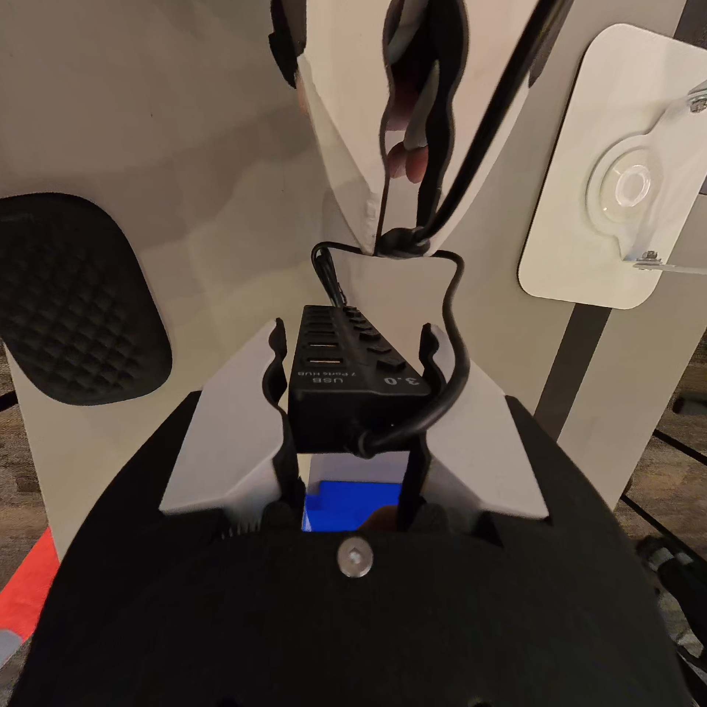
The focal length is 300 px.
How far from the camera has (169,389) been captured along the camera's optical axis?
1.024ft

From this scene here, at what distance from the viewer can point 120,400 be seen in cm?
29.8

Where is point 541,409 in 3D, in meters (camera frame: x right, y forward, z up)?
(0.237, 0.374, -0.071)

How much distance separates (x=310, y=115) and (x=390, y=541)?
111mm

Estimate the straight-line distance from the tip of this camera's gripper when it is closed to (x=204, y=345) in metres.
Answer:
0.213

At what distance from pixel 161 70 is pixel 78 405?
12.36 inches

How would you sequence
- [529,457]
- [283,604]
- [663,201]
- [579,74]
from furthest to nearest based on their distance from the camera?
[663,201], [579,74], [529,457], [283,604]

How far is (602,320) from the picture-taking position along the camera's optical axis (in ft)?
1.120

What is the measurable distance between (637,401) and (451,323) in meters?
0.427

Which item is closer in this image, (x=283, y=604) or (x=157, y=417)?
(x=283, y=604)

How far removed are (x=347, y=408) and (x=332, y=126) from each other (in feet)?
0.266

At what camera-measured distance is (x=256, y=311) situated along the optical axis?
0.296 m

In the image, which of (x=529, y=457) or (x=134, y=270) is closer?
(x=529, y=457)

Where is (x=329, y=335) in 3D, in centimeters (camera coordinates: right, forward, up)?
(-1.1, 13.7, 0.8)

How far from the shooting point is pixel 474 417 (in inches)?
3.24

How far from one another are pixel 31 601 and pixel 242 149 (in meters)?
1.398

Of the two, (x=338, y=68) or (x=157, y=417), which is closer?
(x=338, y=68)

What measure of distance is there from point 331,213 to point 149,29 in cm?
18.0

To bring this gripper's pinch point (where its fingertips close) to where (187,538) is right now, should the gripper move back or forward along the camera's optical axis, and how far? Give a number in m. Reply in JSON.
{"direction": "back", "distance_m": 0.097}

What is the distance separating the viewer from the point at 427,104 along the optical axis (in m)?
0.110

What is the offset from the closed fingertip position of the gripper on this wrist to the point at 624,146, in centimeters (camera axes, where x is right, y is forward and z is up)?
(25.0, 12.2, 17.7)

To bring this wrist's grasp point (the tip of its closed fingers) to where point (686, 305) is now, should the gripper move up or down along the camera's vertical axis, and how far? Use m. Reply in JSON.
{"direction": "up", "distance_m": 0.041}

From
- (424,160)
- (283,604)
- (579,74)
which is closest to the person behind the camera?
(283,604)

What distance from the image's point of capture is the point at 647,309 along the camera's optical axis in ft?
1.126

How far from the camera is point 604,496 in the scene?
0.439 meters

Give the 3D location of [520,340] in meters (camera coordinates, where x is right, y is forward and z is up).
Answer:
(0.190, 0.338, 0.015)

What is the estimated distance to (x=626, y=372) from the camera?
370mm
